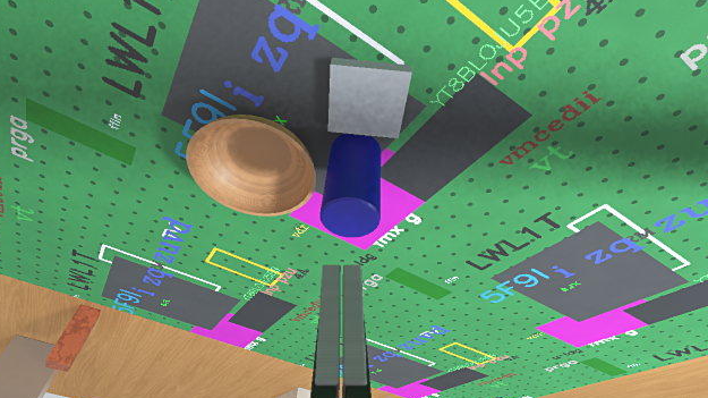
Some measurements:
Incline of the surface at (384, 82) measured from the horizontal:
0 degrees
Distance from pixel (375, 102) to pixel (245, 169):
11.8 centimetres
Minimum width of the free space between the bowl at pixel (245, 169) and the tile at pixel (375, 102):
1.9 centimetres
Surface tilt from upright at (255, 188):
47 degrees
